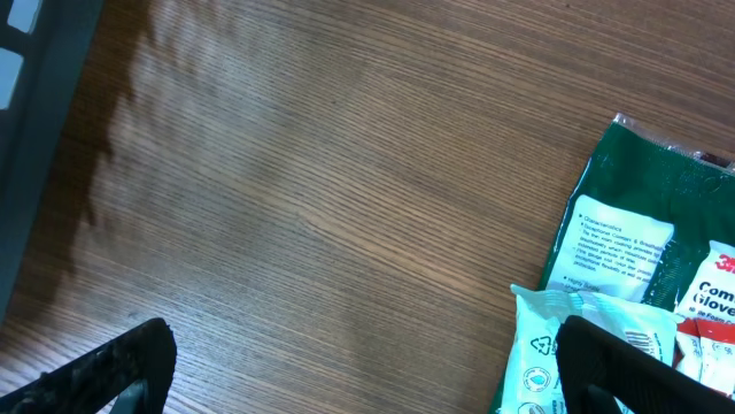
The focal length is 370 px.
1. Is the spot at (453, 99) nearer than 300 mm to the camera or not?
yep
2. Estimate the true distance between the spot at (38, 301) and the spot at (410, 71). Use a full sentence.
The 3D distance between the spot at (38, 301) and the spot at (410, 71) comes to 262 mm.
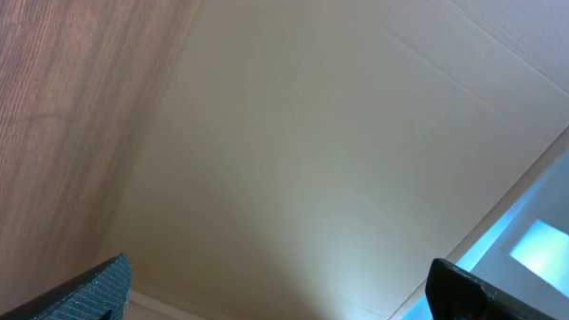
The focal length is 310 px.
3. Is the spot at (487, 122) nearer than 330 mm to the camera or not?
nope
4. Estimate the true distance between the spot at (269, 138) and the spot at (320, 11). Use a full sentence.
The 3D distance between the spot at (269, 138) and the spot at (320, 11) comes to 244 mm.
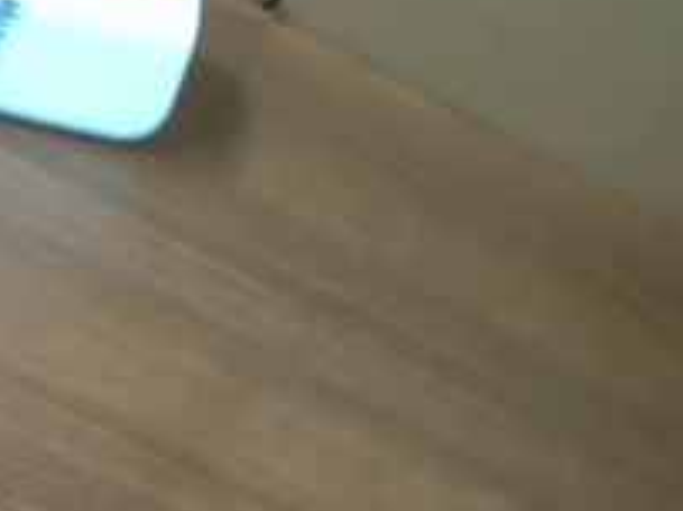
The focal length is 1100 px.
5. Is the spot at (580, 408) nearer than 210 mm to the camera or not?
nope
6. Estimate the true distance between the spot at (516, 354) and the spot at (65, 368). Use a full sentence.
The 3D distance between the spot at (516, 354) and the spot at (65, 368) comes to 186 mm.
